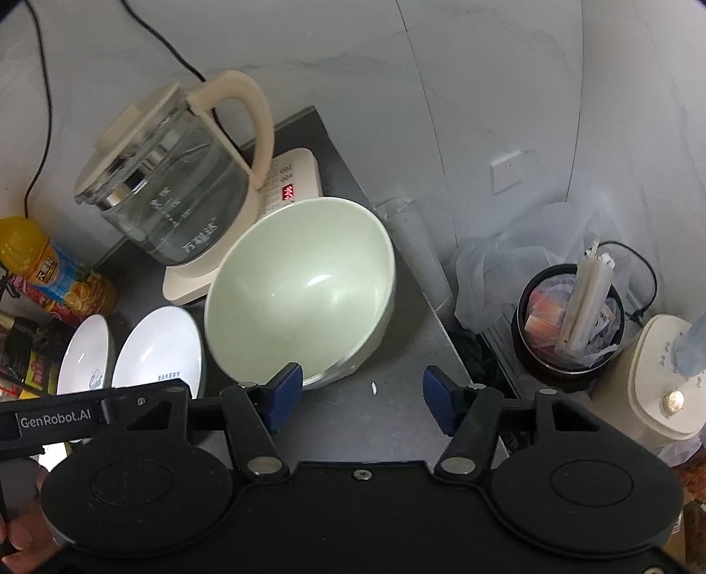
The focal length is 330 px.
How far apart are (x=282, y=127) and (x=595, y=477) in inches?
18.63

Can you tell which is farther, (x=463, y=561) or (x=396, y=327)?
(x=396, y=327)

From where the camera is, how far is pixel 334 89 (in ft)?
1.302

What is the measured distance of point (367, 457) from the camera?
0.219 meters

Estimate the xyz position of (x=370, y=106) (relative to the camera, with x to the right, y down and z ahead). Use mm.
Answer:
(10, -279, 436)

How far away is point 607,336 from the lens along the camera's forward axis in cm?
49.6

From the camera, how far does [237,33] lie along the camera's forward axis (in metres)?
0.283

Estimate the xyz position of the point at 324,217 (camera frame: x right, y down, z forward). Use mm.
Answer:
(-32, -59, 256)

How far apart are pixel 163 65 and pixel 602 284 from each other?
2.529 feet

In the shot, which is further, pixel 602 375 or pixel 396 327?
pixel 602 375

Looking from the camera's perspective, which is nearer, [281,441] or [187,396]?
[187,396]

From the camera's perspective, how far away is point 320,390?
0.840 ft

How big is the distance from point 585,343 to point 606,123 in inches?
18.45

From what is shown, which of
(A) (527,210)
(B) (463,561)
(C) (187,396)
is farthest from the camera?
(A) (527,210)

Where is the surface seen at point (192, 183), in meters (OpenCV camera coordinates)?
(-0.158, -0.100, 0.259)

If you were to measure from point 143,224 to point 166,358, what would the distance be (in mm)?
155

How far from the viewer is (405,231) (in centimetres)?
64.7

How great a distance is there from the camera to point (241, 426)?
6.9 centimetres

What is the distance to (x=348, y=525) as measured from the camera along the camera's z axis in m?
0.042

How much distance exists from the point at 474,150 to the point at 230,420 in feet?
2.079

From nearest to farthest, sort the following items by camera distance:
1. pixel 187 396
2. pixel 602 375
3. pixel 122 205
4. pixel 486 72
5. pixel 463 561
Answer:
pixel 463 561, pixel 187 396, pixel 122 205, pixel 486 72, pixel 602 375

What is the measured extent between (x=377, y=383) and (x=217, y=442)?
0.543 feet

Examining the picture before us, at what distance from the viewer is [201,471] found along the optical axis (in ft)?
0.161
